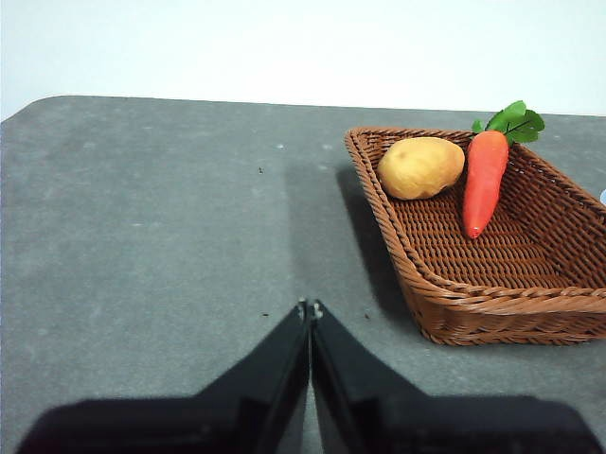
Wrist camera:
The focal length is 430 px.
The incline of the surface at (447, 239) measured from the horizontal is 1 deg.
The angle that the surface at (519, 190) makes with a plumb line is 19 deg.
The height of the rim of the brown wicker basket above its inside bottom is 5.5cm.
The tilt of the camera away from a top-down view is 58 deg.
